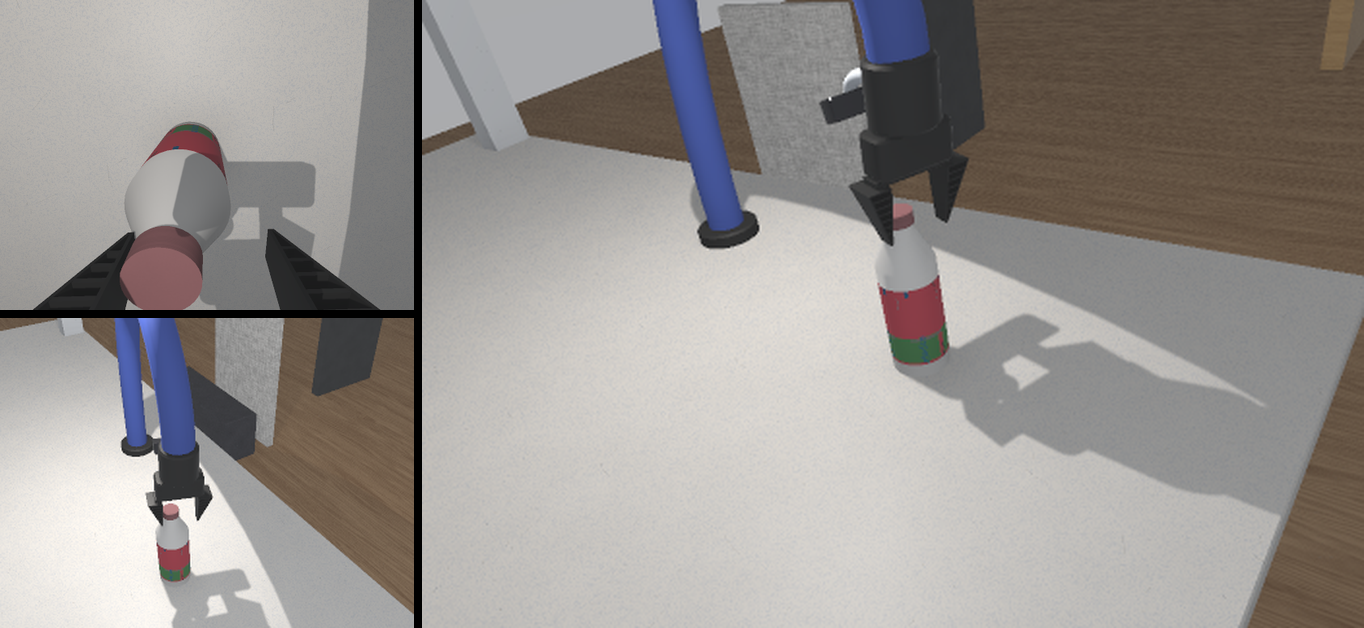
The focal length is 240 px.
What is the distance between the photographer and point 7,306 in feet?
1.04

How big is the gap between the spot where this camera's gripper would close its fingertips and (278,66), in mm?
187

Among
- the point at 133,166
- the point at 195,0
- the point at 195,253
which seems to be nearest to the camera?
the point at 195,253

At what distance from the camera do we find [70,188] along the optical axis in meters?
0.27

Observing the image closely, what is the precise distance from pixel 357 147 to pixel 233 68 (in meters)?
0.15

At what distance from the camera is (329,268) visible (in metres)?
0.30

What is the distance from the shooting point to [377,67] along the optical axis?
0.759 feet

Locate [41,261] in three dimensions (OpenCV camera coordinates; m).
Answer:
(-0.203, 0.130, 0.296)

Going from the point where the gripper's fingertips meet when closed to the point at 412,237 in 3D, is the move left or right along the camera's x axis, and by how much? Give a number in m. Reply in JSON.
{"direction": "right", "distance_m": 0.246}

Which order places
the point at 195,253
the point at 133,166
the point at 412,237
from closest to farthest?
1. the point at 195,253
2. the point at 133,166
3. the point at 412,237

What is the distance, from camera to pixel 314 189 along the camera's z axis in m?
0.27

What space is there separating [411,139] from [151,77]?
0.27 meters

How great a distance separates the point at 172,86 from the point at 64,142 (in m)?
0.13

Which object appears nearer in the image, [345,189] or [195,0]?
[195,0]

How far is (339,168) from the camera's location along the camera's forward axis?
262 mm

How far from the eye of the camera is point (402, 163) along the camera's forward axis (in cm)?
26.0

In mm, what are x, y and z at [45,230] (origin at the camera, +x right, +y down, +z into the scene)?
(-188, 88, 283)

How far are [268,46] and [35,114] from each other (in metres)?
0.24

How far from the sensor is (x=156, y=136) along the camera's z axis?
25.1cm

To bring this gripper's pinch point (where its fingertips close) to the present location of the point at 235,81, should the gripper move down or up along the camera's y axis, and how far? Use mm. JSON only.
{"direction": "up", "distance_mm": 113}

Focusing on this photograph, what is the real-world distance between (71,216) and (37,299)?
0.14m

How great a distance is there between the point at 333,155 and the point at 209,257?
18.5cm

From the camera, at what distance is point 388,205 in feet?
0.90

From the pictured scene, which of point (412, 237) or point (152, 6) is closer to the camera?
point (152, 6)

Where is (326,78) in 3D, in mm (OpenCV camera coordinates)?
(115, -74, 234)

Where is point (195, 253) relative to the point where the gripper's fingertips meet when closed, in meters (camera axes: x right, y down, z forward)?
(-0.002, -0.006, -0.024)

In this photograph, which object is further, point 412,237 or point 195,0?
point 412,237
